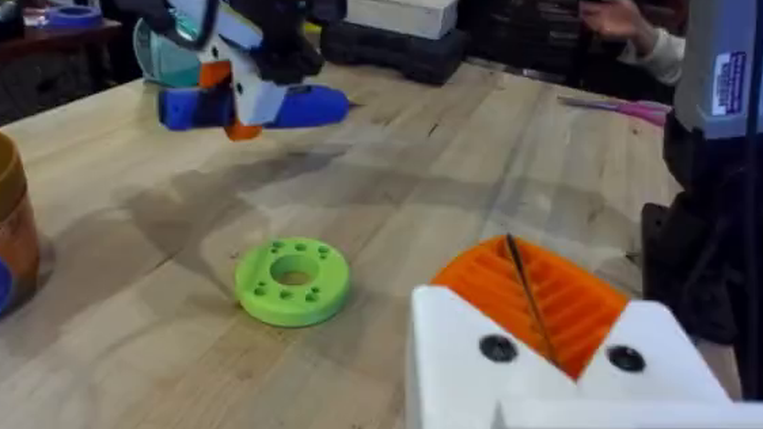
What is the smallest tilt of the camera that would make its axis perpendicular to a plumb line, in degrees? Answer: Approximately 34 deg.
